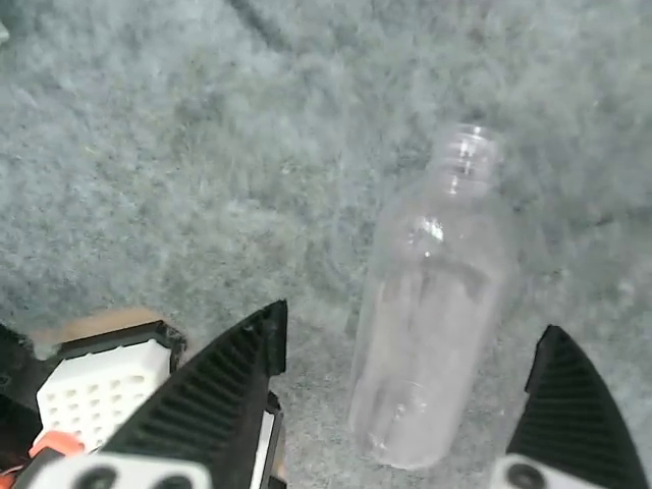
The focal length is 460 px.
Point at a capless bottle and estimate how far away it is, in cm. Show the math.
Location: (448, 234)
Edges: (364, 283), (501, 309)
Size in pixels = sqrt((501 - 364)^2 + (309 - 283)^2) = 139 px
Physical size: about 5.1 cm
Depth = focal length * physical size / size in pixels = 460 * 5.1 / 139 = 16.9 cm
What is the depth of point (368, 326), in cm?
17.8
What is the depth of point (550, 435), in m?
0.085
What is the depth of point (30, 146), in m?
0.156
